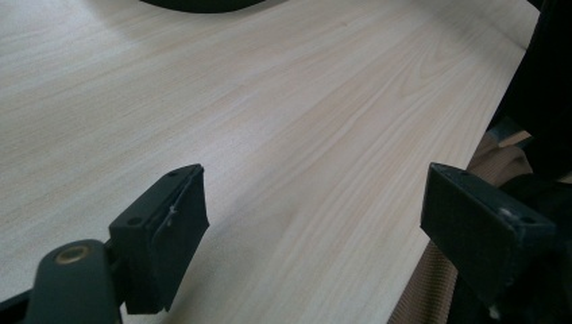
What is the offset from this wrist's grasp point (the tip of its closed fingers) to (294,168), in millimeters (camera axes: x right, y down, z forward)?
(-5, -4, 54)

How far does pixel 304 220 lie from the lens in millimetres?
154

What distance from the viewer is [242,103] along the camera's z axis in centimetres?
17.7

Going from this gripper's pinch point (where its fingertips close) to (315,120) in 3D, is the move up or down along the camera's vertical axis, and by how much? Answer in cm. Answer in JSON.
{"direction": "up", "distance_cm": 3.4}

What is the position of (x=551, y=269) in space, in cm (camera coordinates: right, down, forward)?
(5.6, 2.3, 6.1)

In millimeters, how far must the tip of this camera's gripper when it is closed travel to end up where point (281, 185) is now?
48

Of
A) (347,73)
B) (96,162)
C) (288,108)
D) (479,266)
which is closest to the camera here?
(479,266)

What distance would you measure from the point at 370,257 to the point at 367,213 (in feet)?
0.080

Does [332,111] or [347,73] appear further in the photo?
[347,73]

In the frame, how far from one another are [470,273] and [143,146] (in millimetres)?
142

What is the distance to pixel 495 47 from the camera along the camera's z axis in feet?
1.103

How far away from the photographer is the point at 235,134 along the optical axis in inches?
6.52

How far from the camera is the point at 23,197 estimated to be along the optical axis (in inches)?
4.67

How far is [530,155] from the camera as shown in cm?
45.8

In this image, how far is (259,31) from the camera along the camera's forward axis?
213mm

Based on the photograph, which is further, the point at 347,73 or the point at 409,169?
the point at 347,73

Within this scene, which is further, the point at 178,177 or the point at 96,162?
the point at 96,162

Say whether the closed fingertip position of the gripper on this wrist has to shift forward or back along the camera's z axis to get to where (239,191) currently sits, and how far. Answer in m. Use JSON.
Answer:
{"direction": "forward", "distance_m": 0.037}

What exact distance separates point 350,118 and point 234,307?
0.450 feet

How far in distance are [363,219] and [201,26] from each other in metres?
0.163

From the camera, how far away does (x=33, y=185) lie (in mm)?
122

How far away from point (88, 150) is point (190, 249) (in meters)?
0.085

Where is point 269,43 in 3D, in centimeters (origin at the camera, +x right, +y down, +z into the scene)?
(-1.2, -8.5, 21.0)

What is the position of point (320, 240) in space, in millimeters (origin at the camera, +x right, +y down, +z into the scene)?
(18, 41, 152)

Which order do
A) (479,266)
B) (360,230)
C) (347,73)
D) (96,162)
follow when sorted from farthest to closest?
(347,73) → (360,230) → (96,162) → (479,266)

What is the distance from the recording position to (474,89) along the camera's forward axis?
0.902 feet

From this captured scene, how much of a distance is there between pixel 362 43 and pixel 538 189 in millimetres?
236
